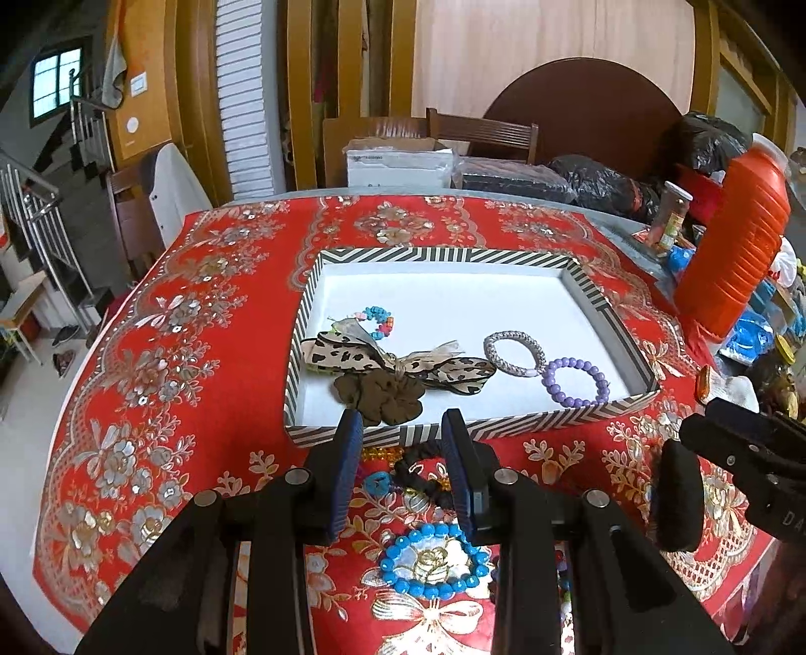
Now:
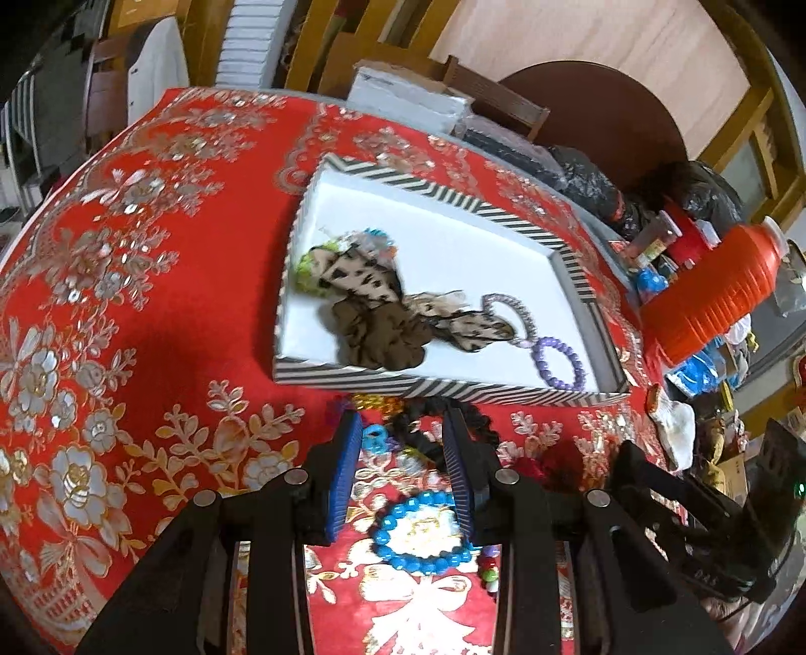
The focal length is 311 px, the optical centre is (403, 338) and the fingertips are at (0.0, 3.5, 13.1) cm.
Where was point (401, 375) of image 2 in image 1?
[399, 427]
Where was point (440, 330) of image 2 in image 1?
[432, 382]
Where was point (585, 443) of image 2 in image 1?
[618, 454]
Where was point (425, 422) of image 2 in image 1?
[429, 464]
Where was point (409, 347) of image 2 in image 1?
[404, 403]
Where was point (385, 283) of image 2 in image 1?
[365, 355]
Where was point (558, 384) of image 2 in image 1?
[575, 402]
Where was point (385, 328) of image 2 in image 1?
[374, 391]
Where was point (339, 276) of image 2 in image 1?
[318, 359]
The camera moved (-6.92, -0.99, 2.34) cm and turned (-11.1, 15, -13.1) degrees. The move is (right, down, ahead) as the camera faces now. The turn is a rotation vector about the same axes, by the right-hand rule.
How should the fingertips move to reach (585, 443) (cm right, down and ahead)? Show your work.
Match in image 1: (618, 454)
Lens distortion: large, but it has little effect on this depth
Without the rotation = (618, 454) rotated by (11.1, -15, 13.1) degrees = (487, 409)
Disparity in x = 487 − 585 = -98 px
Pixels from centre = 487 − 403 = 84 px
Depth = (focal length × move right − pixels from centre × move ahead) ÷ disparity = (311 × (-6.92) − 84 × 2.34) ÷ (-98) = (-2152.12 − 196.56) ÷ (-98) = -2348.68 ÷ (-98) = 24.0 cm
Right of the camera ≈ 16.9 cm
Down from the camera ≈ 9.7 cm
Offset = (right, down, depth) − fingertips = (16.9, 9.7, 24.0) − (0.0, 3.5, 13.1) = (16.9, 6.2, 10.9) cm
Would closing now pinch that exact spot? no
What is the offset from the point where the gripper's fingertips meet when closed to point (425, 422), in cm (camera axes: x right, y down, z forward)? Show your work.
Match in image 1: (429, 464)
Lens distortion: small
Without the rotation = (429, 464) rotated by (11.1, -15, 13.1) degrees = (326, 394)
Disparity in x = 326 − 425 = -99 px
Pixels from centre = 326 − 403 = -77 px
Depth = (focal length × move right − pixels from centre × move ahead) ÷ disparity = (311 × (-6.92) − (-77) × 2.34) ÷ (-99) = (-2152.12 − (-180.18)) ÷ (-99) = -1971.94 ÷ (-99) = 19.9 cm
Right of the camera ≈ 1.5 cm
Down from the camera ≈ 5.6 cm
Offset = (right, down, depth) − fingertips = (1.5, 5.6, 19.9) − (0.0, 3.5, 13.1) = (1.5, 2.1, 6.8) cm
Would closing now pinch that exact spot? no
